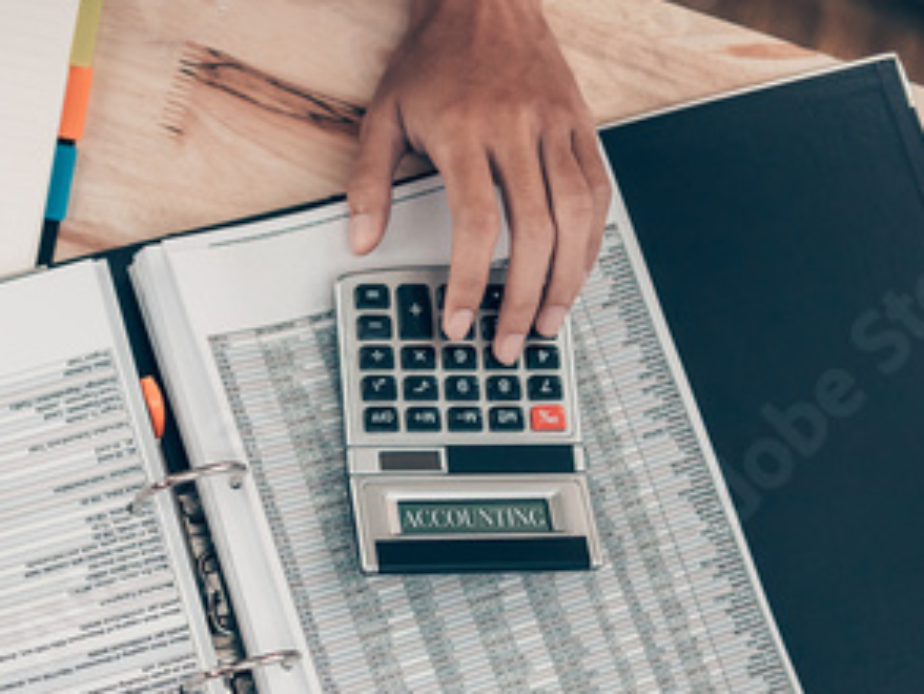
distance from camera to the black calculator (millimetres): 654
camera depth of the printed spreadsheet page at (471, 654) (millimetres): 654
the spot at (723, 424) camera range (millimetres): 684
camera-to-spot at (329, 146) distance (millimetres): 702
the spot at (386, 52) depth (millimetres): 708
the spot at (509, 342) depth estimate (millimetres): 653
